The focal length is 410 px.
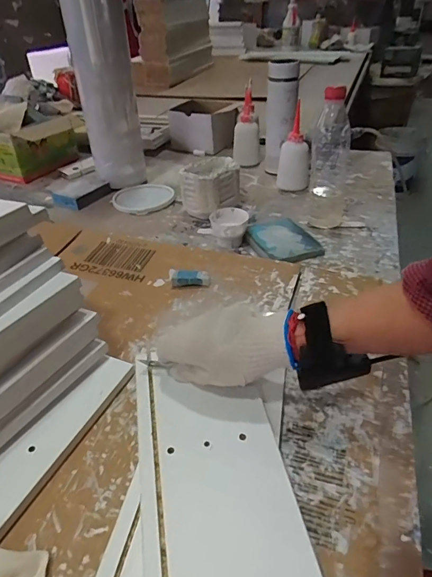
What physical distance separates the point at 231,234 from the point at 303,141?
1.013 ft

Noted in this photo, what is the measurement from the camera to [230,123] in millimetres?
1071

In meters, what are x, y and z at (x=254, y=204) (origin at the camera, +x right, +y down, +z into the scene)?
(0.076, -0.167, 0.814)

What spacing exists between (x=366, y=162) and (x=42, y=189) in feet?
2.462

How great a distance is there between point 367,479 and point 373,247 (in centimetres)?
41.3

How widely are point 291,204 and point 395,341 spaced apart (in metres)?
0.515

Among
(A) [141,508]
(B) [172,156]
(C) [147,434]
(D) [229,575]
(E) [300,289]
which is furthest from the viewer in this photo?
(B) [172,156]

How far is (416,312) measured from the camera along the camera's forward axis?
12.68 inches

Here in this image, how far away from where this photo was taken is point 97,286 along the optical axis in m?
0.589

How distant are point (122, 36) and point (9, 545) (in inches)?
29.92

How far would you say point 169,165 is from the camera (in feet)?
3.304

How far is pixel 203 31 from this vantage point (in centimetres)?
199.0

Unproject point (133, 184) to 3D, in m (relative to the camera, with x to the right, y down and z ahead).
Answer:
(-0.185, -0.232, 0.919)

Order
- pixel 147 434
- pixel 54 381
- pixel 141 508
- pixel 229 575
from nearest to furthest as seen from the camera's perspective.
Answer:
pixel 229 575, pixel 141 508, pixel 147 434, pixel 54 381

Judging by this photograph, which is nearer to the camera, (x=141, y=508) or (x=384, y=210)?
(x=141, y=508)

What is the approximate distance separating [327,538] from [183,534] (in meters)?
0.112

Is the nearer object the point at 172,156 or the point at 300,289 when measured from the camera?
the point at 300,289

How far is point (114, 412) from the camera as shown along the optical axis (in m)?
0.419

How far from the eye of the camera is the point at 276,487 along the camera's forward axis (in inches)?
12.94

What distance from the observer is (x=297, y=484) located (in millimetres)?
353

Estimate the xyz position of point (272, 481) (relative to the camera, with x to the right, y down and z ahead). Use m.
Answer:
(0.046, 0.157, 0.333)

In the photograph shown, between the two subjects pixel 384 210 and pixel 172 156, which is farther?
pixel 172 156

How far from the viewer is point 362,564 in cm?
30.5
